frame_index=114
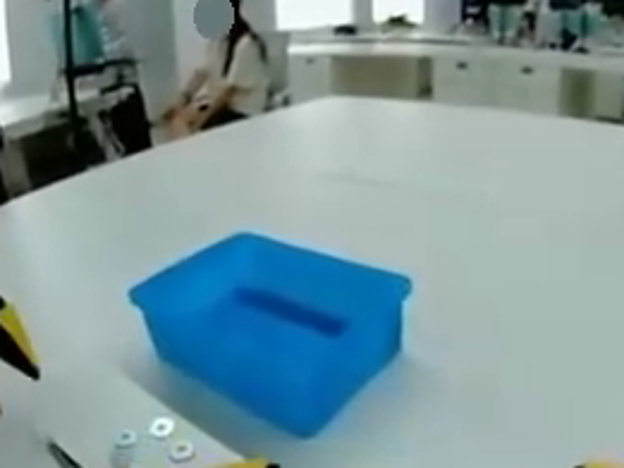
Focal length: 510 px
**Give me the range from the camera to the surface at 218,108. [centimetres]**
235.9 cm

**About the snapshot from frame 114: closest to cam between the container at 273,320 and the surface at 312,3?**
the container at 273,320

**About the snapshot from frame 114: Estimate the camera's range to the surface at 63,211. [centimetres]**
69.4 cm

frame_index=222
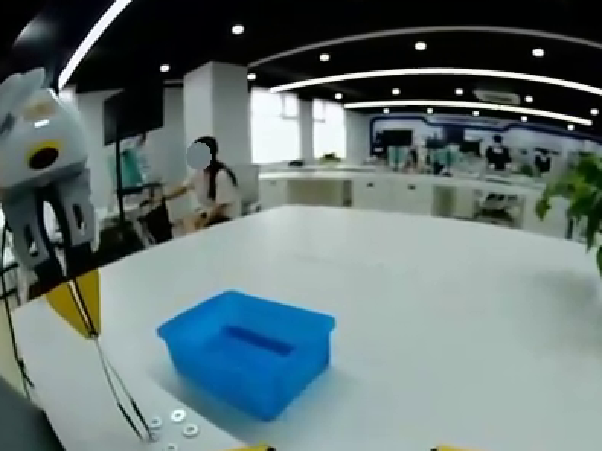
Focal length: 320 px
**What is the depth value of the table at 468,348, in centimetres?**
32.5 cm

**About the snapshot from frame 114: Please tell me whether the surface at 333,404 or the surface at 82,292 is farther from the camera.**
the surface at 82,292

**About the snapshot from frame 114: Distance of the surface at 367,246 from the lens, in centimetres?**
50.0 cm

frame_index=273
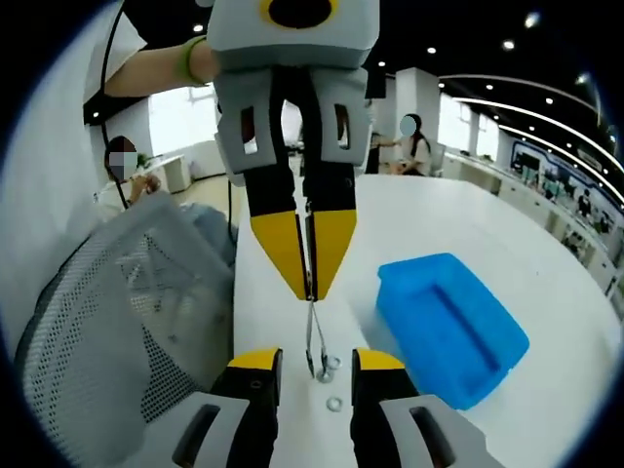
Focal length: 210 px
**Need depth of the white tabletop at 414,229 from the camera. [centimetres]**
39.3 cm

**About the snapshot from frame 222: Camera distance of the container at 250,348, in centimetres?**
36.3 cm

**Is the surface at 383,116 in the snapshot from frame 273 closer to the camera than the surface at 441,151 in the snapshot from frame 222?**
yes

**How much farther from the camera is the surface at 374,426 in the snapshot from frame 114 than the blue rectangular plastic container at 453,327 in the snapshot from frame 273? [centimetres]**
8.8 cm

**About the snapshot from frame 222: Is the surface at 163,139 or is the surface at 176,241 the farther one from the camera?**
the surface at 163,139

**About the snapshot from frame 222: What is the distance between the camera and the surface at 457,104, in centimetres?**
478.5 cm

